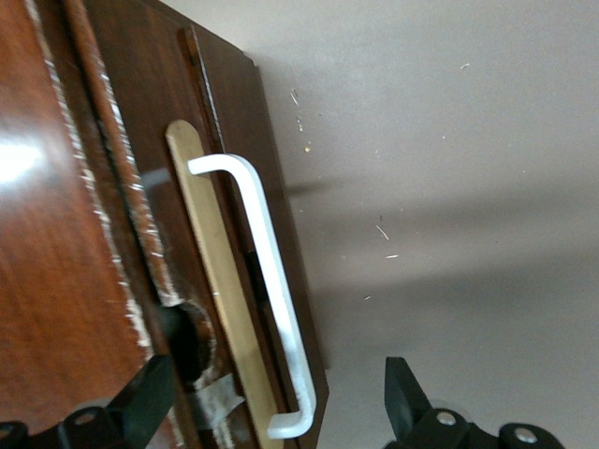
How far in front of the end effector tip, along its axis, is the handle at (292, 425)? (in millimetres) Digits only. 37
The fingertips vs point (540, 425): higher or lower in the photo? higher
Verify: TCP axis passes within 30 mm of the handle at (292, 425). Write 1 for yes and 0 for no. 0
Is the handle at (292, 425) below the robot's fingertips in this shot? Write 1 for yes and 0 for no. 1
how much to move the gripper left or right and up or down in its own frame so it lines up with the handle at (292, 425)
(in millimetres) right: 5, down: 54
